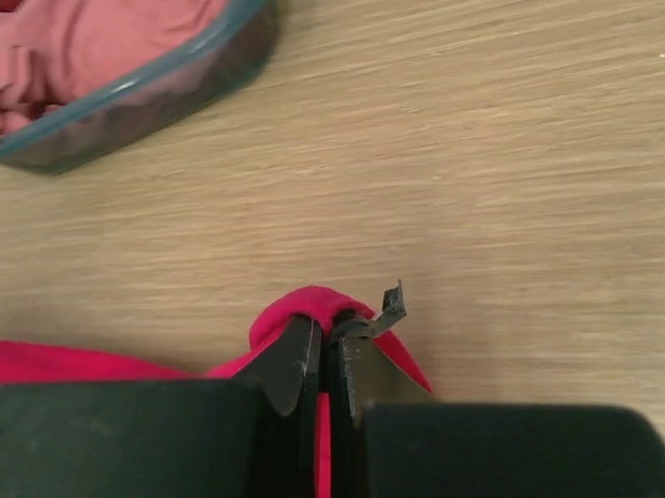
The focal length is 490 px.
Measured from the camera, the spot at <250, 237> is 15.0 in away.
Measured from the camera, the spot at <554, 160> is 12.3 in away.
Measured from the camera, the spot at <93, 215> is 17.9 in away.
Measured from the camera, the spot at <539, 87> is 13.0 in away.
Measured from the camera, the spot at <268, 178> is 15.4 in away.
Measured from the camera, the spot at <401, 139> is 14.1 in away.
